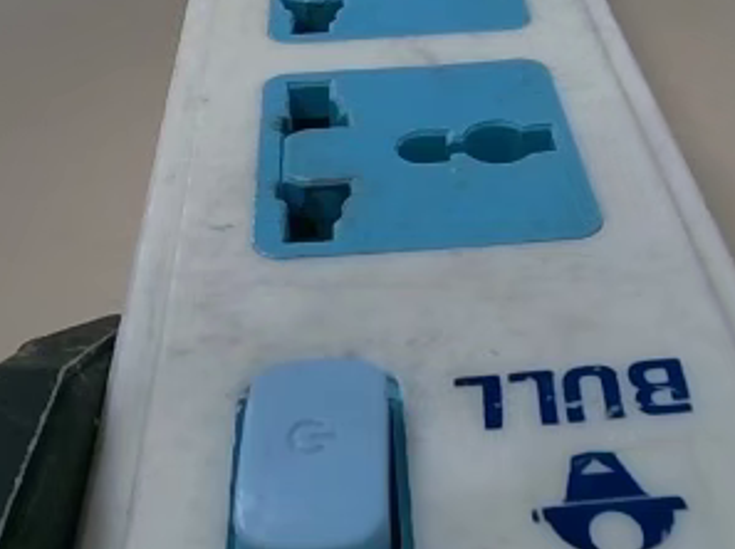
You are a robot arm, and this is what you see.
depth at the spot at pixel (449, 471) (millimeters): 69
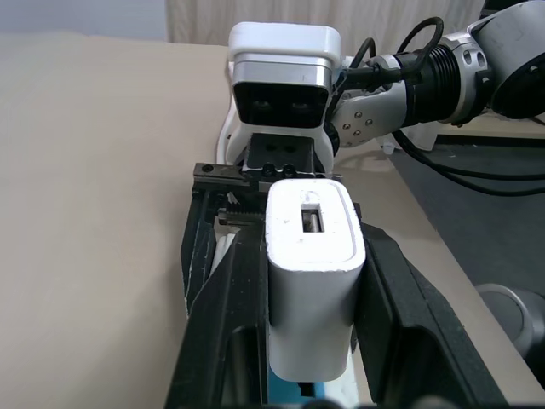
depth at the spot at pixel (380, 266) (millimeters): 72
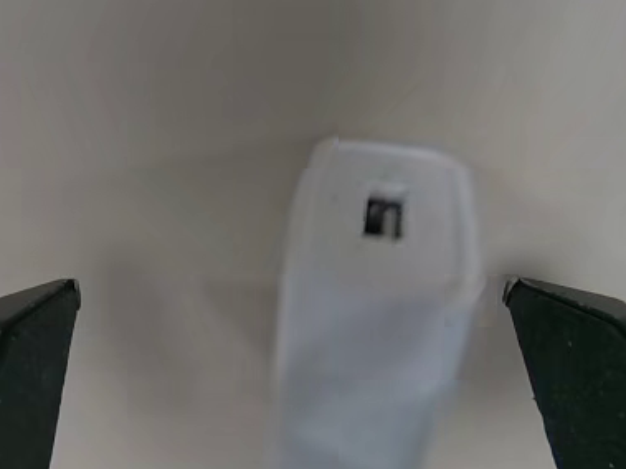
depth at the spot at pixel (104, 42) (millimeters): 102
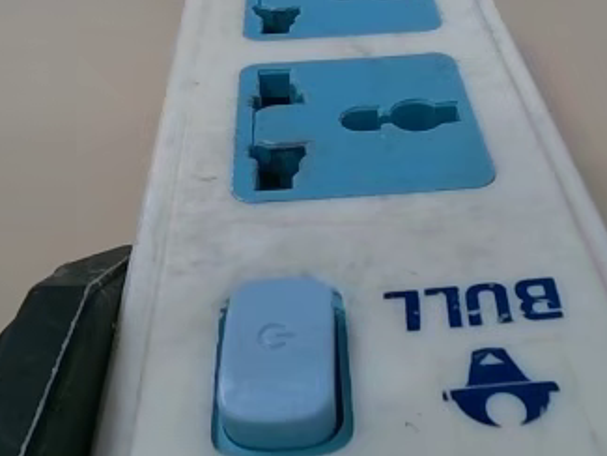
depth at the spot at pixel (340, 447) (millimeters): 65
